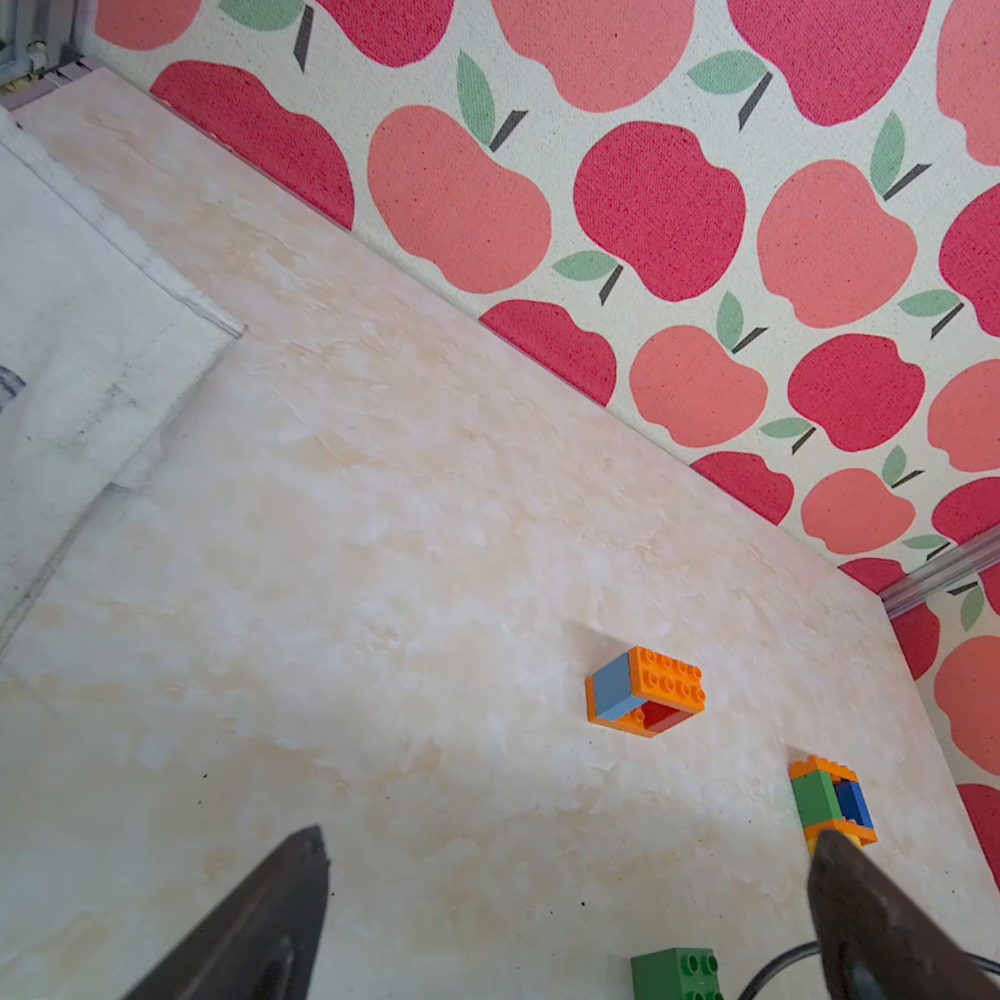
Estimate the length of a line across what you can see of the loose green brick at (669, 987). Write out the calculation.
Physical size ≈ 4.9 cm
Edge pixels: (634, 991), (720, 982)
Size in pixels = √((720 − 634)² + (991 − 982)²) = 86 px
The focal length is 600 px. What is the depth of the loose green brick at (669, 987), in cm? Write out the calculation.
Depth = focal length × physical size ÷ size in pixels = 600 × 4.9 ÷ 86 = 34.2 cm
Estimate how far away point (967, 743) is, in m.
0.851
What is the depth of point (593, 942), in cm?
35.2
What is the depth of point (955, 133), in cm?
55.5
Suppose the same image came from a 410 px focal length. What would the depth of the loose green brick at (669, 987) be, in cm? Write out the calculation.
Depth = focal length × physical size ÷ size in pixels = 410 × 4.9 ÷ 86 = 23.4 cm
